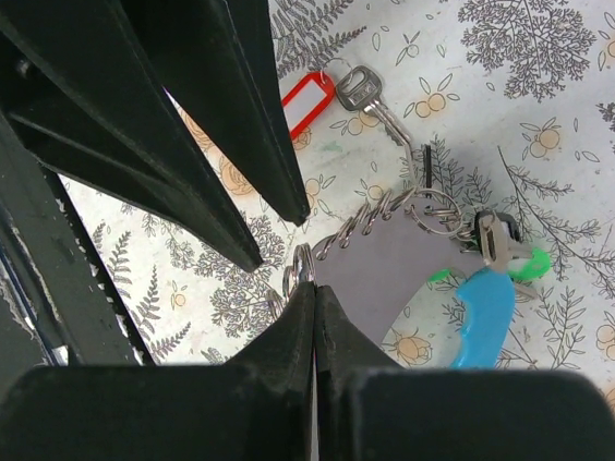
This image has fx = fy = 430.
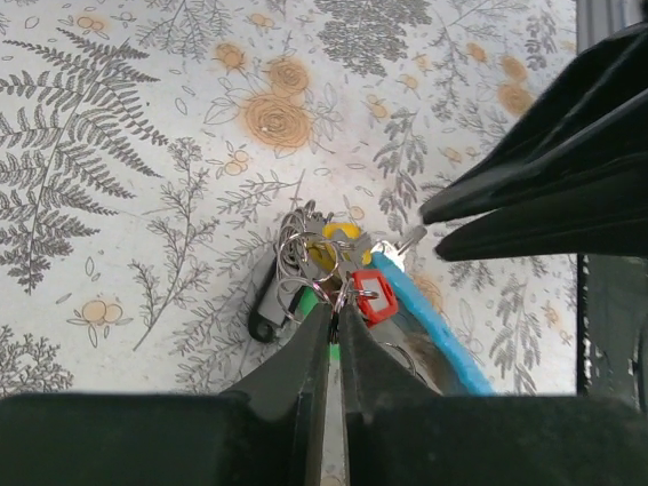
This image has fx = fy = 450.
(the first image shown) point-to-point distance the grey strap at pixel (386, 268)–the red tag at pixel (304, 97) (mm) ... 125
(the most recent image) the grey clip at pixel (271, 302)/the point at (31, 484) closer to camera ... point at (31, 484)
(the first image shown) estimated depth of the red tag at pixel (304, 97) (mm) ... 245
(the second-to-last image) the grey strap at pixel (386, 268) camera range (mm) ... 164
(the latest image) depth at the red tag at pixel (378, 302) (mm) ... 174
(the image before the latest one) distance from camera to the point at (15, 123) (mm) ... 116
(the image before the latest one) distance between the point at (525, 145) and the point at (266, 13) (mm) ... 163
